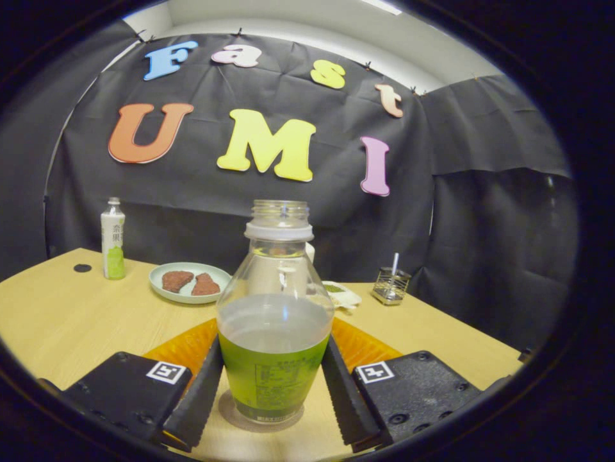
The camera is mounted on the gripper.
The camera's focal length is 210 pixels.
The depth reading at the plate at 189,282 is four hundred thirty-one millimetres.
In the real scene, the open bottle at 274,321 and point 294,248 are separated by forty millimetres, point to point.
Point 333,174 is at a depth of seven hundred forty-nine millimetres.
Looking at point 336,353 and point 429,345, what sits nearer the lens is point 336,353.
